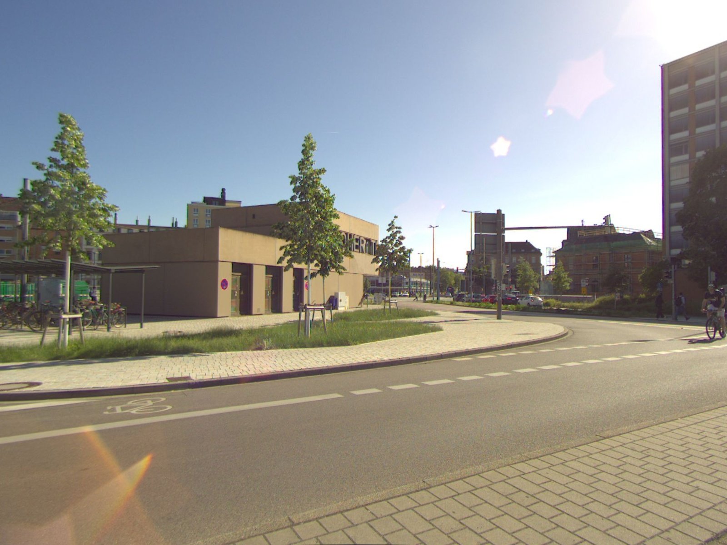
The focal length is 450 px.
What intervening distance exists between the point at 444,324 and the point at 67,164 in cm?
1411

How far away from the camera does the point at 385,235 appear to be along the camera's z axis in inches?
1056

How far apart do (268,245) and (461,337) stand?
16.9 meters

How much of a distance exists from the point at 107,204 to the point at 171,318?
10.6 metres

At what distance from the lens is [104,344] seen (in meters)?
11.2

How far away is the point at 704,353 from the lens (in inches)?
404

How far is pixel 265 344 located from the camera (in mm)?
11592

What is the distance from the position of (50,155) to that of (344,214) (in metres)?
26.4

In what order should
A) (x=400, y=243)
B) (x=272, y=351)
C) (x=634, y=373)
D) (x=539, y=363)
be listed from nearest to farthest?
1. (x=634, y=373)
2. (x=539, y=363)
3. (x=272, y=351)
4. (x=400, y=243)

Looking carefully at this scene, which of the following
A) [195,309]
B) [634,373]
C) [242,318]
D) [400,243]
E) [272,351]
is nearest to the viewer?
[634,373]

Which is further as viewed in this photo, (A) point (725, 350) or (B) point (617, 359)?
(A) point (725, 350)

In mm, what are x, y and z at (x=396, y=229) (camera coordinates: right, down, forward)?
(2008, -2499, 26861)

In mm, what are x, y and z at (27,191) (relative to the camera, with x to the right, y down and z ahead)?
(-8579, -1983, 11349)

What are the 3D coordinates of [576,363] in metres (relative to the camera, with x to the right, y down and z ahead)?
(4.19, 1.72, 8.82)

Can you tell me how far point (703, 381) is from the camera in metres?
6.96

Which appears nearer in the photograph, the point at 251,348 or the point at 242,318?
the point at 251,348

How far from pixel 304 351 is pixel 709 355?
8839 millimetres

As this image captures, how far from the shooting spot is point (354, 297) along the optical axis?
127 ft

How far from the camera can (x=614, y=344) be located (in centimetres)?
1175

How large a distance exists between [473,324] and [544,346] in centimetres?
717

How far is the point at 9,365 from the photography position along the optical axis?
8530 mm

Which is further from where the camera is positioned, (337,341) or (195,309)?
(195,309)

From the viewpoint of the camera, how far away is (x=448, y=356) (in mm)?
9952
